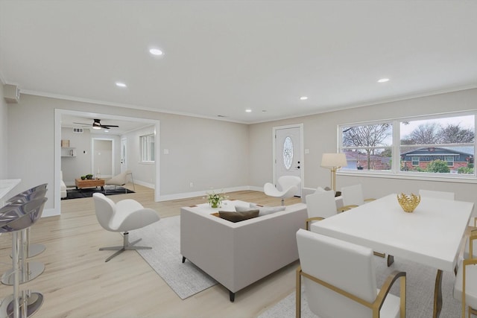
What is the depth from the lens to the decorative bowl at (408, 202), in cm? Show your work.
Opposite edges: (397, 198), (420, 198)
True size across the line of sight: about 20.5 cm
Apparent size = 420 - 397 = 23 px
Focal length: about 220 px
Distance = focal length * true size / apparent size = 220 * 20.5 / 23 = 196.1 cm
